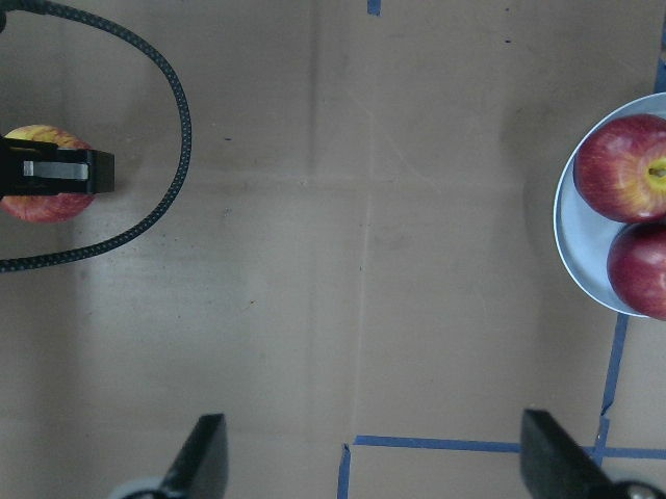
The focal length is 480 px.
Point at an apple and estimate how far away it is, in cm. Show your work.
Position in the image: (620, 160)
Endpoints: (619, 117), (619, 220)
Size in the image = 220 − 117 = 103 px
Actual size ≈ 7.4 cm
Depth = focal length × actual size ÷ size in the image = 480 × 7.4 ÷ 103 = 34.5 cm
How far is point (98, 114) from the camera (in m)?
0.394
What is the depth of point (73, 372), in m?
0.437
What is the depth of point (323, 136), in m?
0.397
